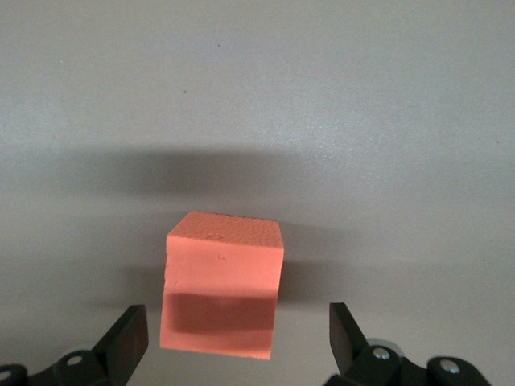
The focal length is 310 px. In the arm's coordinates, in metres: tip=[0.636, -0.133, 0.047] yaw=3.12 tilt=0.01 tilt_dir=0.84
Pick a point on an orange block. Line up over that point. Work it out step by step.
Orange block: pixel (224, 261)
Where the gripper would land: (238, 307)
Gap right in the picture ≈ -0.007 m
Gap up in the picture ≈ 0.027 m
Picture right, in the arm's axes = (cos(yaw), sin(yaw)) = (cos(3.12), sin(3.12)) = (-1.000, 0.022)
Picture up, in the arm's axes = (-sin(yaw), cos(yaw)) = (-0.022, -1.000)
Move = gap right × picture right + gap up × picture up = -0.007 × (-1.000, 0.022) + 0.027 × (-0.022, -1.000) = (0.006, -0.027) m
Goal = tip + move = (0.636, -0.133) + (0.006, -0.027) = (0.642, -0.160) m
Length of the move = √(0.006² + (-0.027)²) = 0.028 m
Lined up already (within 0.02 m)? 0.028 ≥ 0.02, so no
